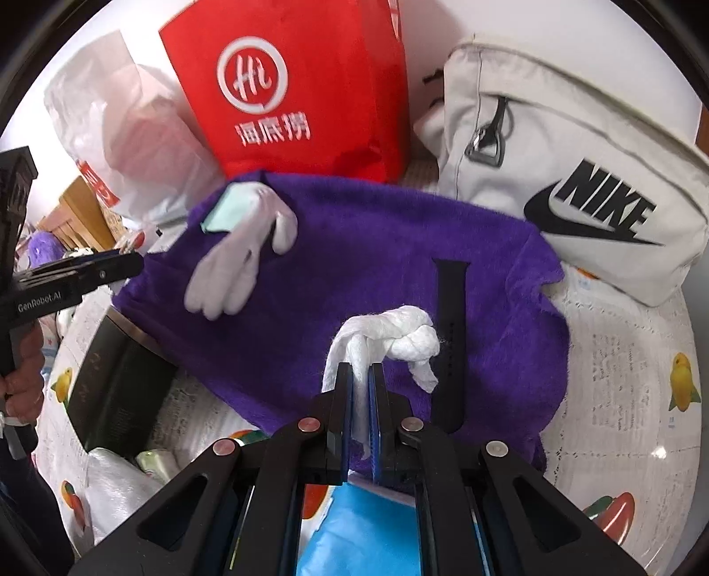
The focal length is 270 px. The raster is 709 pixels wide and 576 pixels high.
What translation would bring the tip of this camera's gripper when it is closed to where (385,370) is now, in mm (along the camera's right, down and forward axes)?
(15, 8, 44)

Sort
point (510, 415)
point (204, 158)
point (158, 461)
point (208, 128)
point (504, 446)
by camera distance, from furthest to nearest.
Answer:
point (204, 158) > point (208, 128) > point (158, 461) > point (510, 415) > point (504, 446)

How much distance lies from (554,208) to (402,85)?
194 mm

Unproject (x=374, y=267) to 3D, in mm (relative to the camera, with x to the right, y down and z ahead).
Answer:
(11, -28, 221)

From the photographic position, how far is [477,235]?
20.7cm

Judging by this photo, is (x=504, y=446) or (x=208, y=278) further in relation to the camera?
(x=208, y=278)

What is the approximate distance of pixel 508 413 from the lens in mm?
119

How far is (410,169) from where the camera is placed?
11.99 inches

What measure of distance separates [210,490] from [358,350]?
3.44 inches

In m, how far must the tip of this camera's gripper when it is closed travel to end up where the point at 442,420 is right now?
0.061

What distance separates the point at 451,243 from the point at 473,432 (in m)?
0.151

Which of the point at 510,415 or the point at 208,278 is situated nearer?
the point at 510,415

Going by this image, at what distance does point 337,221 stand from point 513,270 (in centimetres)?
16.5

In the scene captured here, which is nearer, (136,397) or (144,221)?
(136,397)

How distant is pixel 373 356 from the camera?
5.12 inches

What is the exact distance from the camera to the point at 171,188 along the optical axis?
276 millimetres

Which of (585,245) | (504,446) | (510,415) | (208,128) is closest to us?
(504,446)

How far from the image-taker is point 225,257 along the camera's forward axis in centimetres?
20.0

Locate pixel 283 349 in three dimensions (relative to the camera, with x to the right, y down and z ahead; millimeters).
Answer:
(-56, 35, 192)

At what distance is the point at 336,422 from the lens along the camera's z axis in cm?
7.8

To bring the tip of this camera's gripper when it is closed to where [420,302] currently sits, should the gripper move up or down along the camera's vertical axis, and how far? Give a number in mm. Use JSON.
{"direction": "up", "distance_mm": 36}

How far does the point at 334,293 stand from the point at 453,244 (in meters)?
0.108

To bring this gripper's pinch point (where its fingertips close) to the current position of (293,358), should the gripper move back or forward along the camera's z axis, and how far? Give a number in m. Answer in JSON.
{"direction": "forward", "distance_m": 0.058}

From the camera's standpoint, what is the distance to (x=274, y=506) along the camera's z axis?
0.145 ft

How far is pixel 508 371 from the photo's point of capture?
0.139 metres

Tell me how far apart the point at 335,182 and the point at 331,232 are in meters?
0.050

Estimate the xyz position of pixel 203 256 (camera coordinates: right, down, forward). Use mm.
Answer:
(-168, -48, 254)
